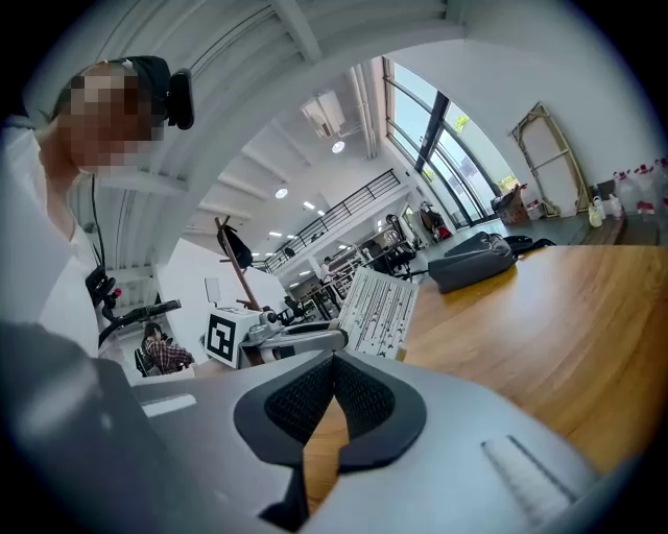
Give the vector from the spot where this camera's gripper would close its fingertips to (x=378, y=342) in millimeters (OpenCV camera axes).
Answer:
(66, 44, 93)

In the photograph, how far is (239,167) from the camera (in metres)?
3.823

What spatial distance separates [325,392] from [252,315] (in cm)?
16.7

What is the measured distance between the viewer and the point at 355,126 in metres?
4.280

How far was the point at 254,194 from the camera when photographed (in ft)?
16.003

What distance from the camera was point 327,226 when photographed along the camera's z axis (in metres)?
6.019

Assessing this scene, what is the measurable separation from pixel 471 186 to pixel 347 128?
13.948 ft

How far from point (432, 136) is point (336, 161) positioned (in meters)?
3.509

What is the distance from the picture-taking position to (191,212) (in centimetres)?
149.0

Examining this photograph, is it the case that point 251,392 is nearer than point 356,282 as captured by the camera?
Yes

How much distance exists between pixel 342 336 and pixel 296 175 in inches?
255.96

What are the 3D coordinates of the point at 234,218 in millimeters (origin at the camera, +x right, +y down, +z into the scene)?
(-3747, -1963, 5159)

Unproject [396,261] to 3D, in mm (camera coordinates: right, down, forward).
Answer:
(1005, -160, 2488)

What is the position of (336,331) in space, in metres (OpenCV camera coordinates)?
(0.002, 0.071, 0.180)

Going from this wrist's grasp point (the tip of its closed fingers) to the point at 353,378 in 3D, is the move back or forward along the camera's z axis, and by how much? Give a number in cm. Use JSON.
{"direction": "back", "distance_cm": 2.9}

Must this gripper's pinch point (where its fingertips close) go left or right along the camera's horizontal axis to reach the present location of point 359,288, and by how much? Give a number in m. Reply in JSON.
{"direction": "right", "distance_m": 0.042}

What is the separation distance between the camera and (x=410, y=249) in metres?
2.366

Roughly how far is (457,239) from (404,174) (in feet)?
10.538

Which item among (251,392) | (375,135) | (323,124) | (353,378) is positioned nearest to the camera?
(251,392)

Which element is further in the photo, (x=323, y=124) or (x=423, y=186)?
(x=423, y=186)

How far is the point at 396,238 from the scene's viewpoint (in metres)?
1.763

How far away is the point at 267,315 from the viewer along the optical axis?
0.236 metres

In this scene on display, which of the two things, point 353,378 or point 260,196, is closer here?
point 353,378

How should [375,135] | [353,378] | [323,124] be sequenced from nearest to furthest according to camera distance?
[353,378]
[323,124]
[375,135]

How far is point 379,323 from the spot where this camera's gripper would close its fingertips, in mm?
122

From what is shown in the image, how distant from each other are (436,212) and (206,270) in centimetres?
698.0

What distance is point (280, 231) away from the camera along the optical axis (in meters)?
6.130
